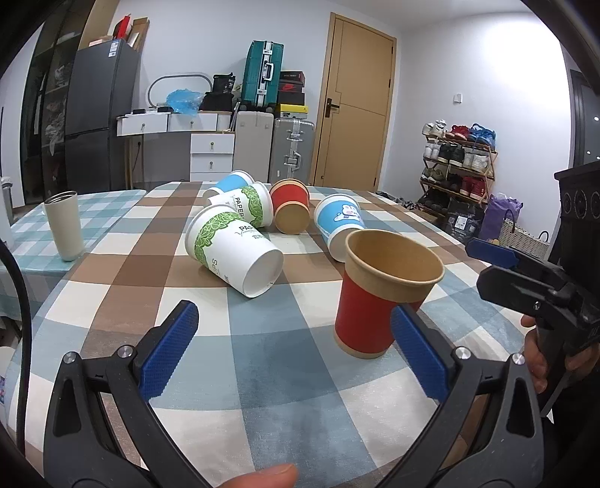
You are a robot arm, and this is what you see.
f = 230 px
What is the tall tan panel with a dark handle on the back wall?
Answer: A door
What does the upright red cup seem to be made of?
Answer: It seems to be made of paper or cardboard.
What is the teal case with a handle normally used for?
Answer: It is used for carrying clothes and belongings when travelling.
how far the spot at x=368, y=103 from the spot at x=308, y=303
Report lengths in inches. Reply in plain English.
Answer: I get 125.6 inches.
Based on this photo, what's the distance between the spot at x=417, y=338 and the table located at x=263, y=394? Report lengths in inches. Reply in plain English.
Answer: Approximately 4.2 inches.
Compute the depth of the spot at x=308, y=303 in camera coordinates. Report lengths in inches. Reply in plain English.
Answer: I'd say 8.8 inches.
